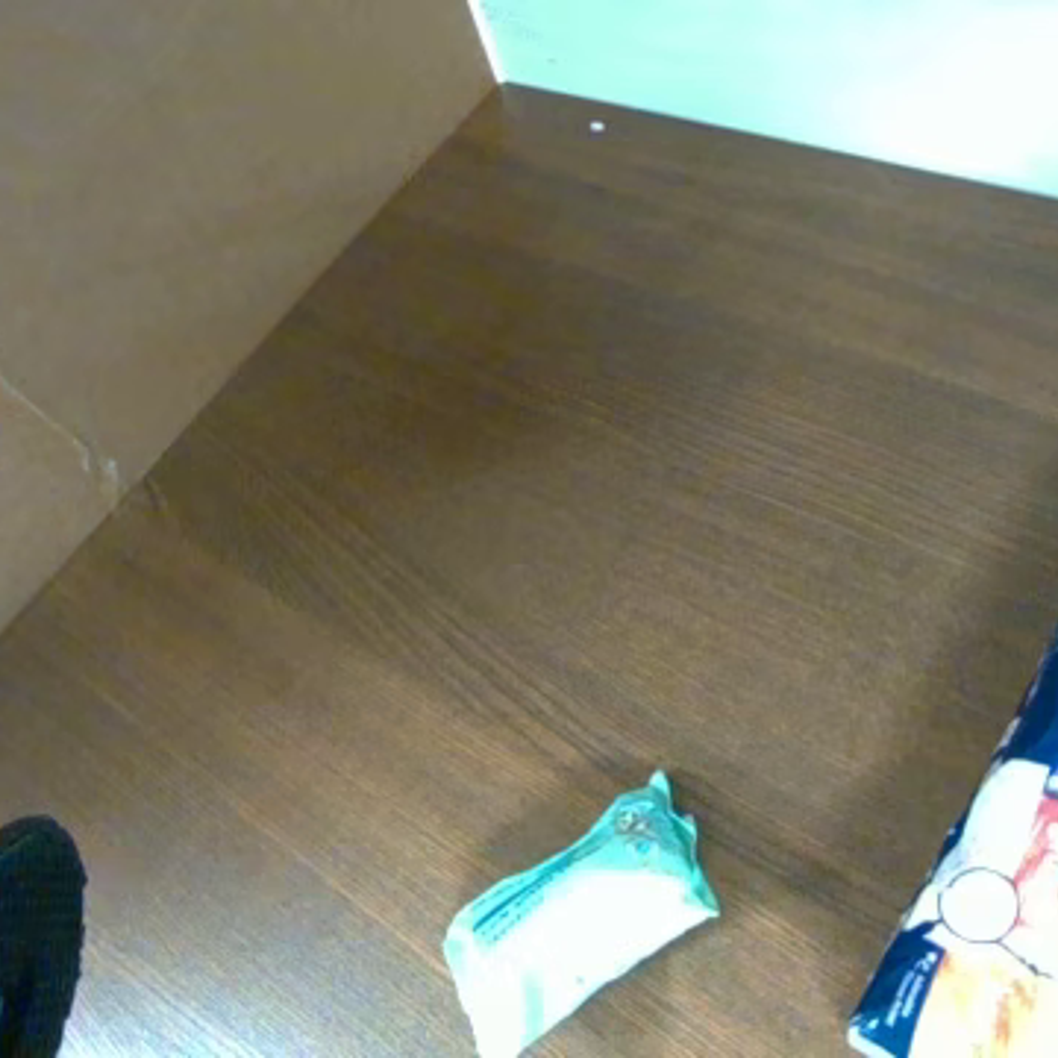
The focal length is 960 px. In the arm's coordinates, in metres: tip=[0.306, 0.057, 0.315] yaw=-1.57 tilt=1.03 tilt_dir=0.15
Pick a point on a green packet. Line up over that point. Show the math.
Green packet: pixel (577, 915)
Spot straight below the gripper: below the picture
Offset right in the picture ≈ -0.080 m
Offset up in the picture ≈ 0.048 m
Picture right, in the arm's axes = (cos(yaw), sin(yaw)) = (cos(-1.57), sin(-1.57)) = (0.001, -1.000)
Picture up, in the arm's axes = (-sin(yaw), cos(yaw)) = (1.000, 0.001)
Move = offset right × picture right + offset up × picture up = -0.080 × (0.001, -1.000) + 0.048 × (1.000, 0.001) = (0.048, 0.080) m
Target = tip + move = (0.306, 0.057) + (0.048, 0.080) = (0.354, 0.137) m
Distance to move = √(0.048² + 0.080²) = 0.093 m
Lined up to begin with (within 0.02 m)? 0.093 ≥ 0.02, so no
